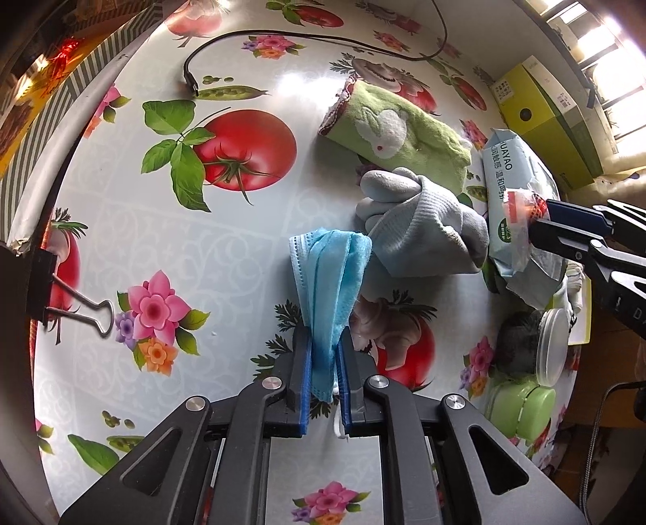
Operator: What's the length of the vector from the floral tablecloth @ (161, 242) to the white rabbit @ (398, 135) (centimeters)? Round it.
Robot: ~16 centimeters
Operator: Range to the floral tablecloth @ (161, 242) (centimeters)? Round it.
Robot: ~12 centimeters
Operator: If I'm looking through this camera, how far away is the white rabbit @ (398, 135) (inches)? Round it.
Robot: ~6 inches
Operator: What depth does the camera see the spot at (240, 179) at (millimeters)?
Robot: ~139 millimeters
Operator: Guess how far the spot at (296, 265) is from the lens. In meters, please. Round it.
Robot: ~0.12 meters
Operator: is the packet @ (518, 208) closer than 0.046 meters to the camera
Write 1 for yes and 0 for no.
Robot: 0
